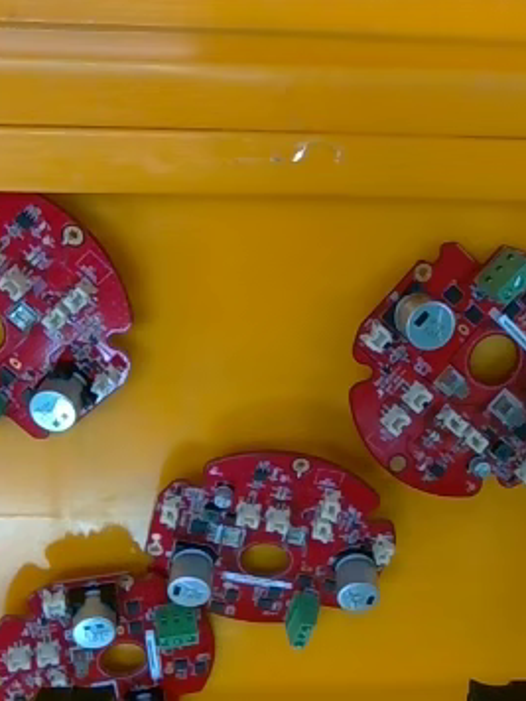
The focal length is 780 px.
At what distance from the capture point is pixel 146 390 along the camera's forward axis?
0.277 metres

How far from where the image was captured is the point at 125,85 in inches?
6.91

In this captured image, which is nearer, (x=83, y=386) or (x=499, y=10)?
(x=499, y=10)

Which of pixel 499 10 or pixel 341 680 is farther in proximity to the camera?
pixel 341 680

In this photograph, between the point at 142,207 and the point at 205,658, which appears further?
the point at 205,658

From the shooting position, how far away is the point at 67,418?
25.3cm

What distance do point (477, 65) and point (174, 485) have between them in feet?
0.562

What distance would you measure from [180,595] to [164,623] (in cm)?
2.6

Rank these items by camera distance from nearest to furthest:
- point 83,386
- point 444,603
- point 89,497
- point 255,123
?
1. point 255,123
2. point 83,386
3. point 89,497
4. point 444,603

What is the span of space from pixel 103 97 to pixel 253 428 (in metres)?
0.142

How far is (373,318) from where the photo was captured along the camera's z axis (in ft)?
0.842

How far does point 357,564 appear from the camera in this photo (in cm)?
29.0

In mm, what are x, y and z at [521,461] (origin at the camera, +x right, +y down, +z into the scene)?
(94, 41, 280)

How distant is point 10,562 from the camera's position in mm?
307

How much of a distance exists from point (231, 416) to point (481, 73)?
0.151 meters

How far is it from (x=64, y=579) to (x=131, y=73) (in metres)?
0.211

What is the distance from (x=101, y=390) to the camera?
0.257 meters

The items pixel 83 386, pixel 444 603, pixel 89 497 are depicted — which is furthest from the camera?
pixel 444 603

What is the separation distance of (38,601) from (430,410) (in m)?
0.163

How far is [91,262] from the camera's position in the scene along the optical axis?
0.797ft

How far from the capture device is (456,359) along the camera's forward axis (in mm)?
265

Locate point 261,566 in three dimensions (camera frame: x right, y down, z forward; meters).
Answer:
(-0.001, 0.085, 0.307)

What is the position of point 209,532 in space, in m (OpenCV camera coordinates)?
(-0.020, 0.068, 0.291)
